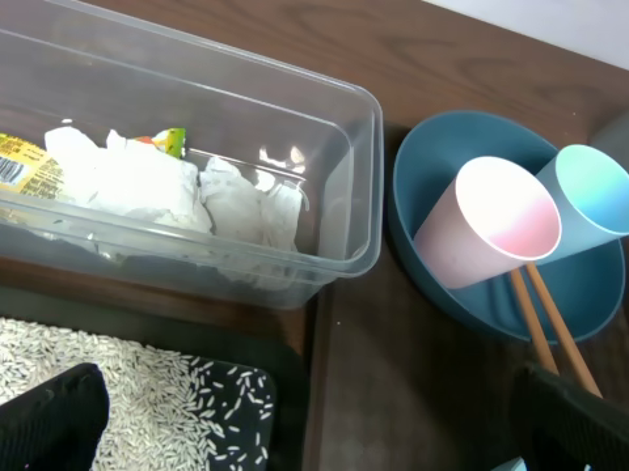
> If a spotlight crossed the photo starting at the right edge, would it light the light blue cup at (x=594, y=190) before or after lighting the centre?
before
> If the light blue cup were slid straight up to the top edge of the photo, would it still be in the right half?
yes
